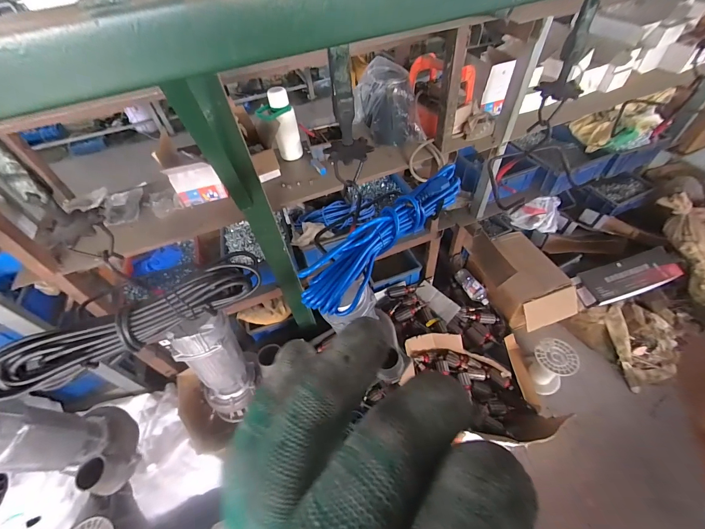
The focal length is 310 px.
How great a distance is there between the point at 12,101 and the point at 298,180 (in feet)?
2.961

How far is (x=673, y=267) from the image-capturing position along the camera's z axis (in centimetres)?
161.0

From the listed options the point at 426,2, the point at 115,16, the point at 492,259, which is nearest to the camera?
the point at 115,16

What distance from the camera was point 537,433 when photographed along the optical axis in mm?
1374

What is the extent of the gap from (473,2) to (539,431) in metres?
1.602

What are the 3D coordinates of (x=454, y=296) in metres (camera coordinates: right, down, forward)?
(0.566, 0.179, 1.721)

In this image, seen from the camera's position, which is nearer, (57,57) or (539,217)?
(57,57)

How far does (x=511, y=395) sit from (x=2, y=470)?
1655mm

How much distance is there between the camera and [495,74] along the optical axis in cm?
126.1

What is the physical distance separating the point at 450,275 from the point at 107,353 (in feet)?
5.507

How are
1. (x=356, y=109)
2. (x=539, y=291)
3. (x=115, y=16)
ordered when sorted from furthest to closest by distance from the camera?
(x=539, y=291) > (x=356, y=109) > (x=115, y=16)

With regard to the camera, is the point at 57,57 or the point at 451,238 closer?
the point at 57,57

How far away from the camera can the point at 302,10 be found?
0.316 meters

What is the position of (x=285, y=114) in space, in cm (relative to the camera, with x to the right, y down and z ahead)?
(-24.8, -55.7, 115.5)

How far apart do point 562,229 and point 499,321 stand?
2.504 ft

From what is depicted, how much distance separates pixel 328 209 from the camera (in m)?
1.370

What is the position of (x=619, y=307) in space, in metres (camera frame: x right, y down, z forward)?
(1.386, 0.225, 1.615)

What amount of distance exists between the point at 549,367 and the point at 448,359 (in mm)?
442

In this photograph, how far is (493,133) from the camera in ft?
4.005

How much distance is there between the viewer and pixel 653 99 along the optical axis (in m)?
1.572

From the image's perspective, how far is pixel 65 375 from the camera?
0.470m

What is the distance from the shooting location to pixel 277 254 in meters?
1.074

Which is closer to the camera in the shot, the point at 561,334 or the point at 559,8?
the point at 559,8
